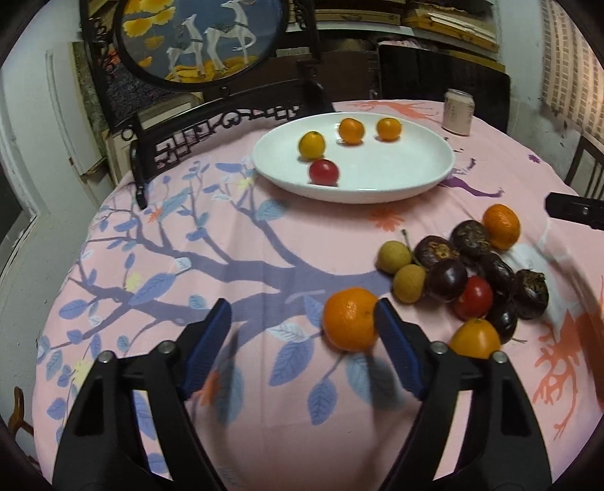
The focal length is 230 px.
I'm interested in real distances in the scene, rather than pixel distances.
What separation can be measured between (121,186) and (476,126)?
78.8 cm

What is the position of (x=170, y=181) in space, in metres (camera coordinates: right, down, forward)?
(-0.207, -0.092, 0.317)

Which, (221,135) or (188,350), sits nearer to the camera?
(188,350)

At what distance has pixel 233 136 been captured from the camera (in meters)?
0.387

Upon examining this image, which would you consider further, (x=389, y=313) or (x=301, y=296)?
(x=301, y=296)

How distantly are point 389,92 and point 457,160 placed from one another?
7.917 ft

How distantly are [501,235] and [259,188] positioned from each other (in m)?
0.255

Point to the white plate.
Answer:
(423, 177)

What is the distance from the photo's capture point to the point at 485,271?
126 millimetres

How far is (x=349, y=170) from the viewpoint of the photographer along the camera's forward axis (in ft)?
0.866

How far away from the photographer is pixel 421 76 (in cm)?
163.8

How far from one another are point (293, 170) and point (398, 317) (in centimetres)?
22.3

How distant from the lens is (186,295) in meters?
0.170

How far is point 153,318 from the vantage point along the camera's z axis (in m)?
0.156

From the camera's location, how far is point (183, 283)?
179mm

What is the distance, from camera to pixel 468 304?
116 mm

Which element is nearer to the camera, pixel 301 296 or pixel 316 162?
pixel 301 296

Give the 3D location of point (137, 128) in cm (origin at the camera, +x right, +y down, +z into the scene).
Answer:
(-26.5, -17.9, 27.2)
